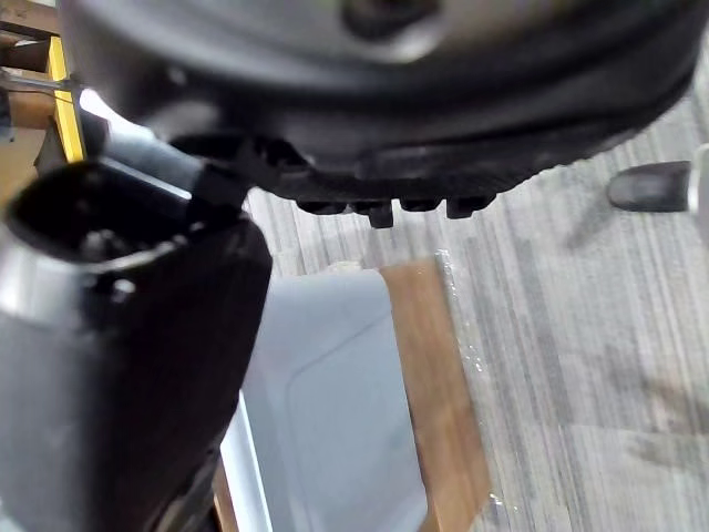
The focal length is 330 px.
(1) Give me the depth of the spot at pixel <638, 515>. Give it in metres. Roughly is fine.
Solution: Estimated at 0.59 metres.
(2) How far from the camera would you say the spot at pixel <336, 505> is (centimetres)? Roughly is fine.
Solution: Its depth is about 48 centimetres.
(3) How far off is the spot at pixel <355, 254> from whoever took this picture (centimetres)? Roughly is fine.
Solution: About 95 centimetres.
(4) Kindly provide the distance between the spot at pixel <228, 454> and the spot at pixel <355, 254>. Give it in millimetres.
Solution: approx 635 millimetres
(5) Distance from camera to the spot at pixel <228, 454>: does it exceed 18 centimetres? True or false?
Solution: True.
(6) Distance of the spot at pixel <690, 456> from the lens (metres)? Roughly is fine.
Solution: 0.53 metres or so.
